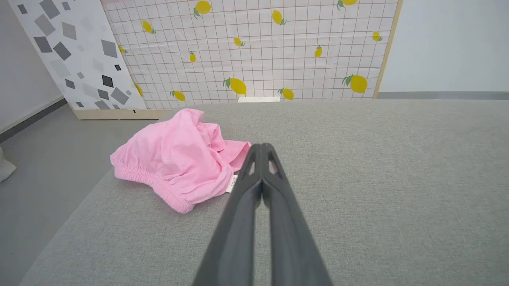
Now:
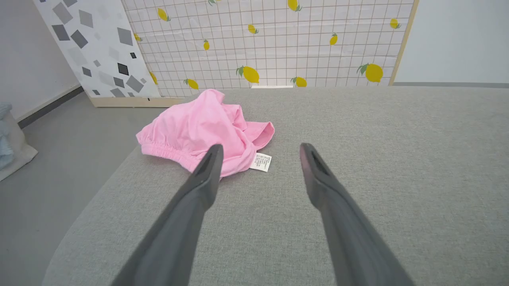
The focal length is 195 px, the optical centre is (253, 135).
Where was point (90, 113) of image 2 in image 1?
[73, 125]
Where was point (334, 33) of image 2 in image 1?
[318, 46]
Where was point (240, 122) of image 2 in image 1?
[218, 142]
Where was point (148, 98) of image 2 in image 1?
[133, 110]
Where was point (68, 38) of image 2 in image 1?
[51, 50]
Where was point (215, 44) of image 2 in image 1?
[201, 56]
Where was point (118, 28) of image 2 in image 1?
[102, 40]
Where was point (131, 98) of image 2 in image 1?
[116, 110]
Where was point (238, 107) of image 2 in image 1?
[216, 126]
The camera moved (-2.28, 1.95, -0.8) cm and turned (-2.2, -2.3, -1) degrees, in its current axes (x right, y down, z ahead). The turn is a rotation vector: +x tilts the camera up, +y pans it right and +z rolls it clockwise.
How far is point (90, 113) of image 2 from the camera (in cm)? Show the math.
Match in image 1: (73, 125)
Lens distortion: too large to triangulate
Depth ≈ 132.3 cm
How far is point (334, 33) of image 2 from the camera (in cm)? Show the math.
Match in image 1: (318, 46)
Lens distortion: small
Corrected for the turn = (318, 46) rotated by (2.2, 2.3, 1) degrees = (330, 37)
Disparity in x = 330 - 334 = -4 px, too small to triangulate
Depth ≈ 82.5 cm
